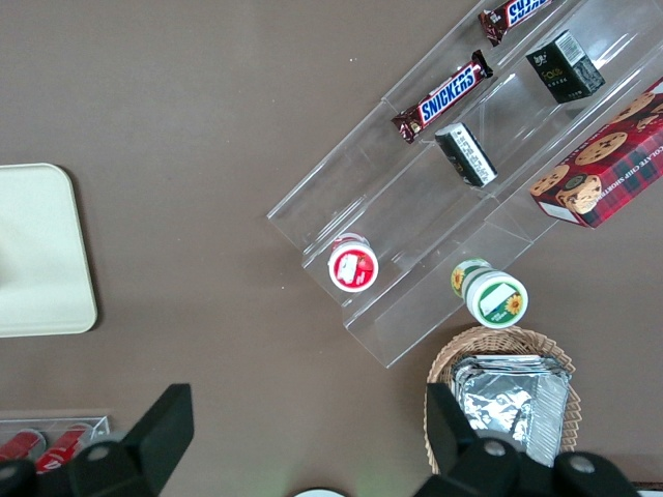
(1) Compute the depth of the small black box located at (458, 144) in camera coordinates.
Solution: 16.1 inches
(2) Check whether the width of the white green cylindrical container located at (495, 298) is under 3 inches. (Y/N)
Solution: Y
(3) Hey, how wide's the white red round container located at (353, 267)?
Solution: 1.9 inches
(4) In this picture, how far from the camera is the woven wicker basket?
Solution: 24.6 inches
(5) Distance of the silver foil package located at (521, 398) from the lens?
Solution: 23.1 inches
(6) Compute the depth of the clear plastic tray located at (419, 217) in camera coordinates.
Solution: 23.6 inches
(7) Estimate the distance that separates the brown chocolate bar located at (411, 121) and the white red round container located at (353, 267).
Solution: 7.9 inches
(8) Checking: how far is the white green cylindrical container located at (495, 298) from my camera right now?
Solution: 14.7 inches
